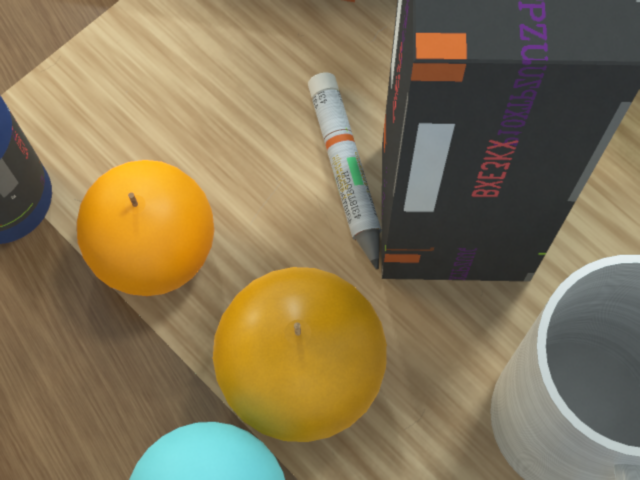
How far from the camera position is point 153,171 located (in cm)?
46.5

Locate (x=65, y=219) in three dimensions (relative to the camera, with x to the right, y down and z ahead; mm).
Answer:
(-123, -10, 514)

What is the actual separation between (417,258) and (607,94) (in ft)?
0.529

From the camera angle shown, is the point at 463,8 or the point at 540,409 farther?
the point at 540,409

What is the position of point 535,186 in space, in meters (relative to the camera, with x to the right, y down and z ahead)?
(0.080, -0.020, 0.395)

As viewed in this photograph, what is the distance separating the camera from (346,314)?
1.413 ft

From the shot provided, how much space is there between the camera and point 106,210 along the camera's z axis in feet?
1.496

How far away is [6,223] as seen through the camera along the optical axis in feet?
1.610

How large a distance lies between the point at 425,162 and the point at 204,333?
0.537 ft

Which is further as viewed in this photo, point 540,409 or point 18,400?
point 18,400

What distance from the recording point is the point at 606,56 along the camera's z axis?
31.1 cm

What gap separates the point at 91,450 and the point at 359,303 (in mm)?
141

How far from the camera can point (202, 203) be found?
47.1cm

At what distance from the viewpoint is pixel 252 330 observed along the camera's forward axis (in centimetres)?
42.7

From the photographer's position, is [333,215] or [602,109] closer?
[602,109]

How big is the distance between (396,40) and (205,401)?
0.612 ft

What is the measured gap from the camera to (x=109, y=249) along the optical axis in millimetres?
455
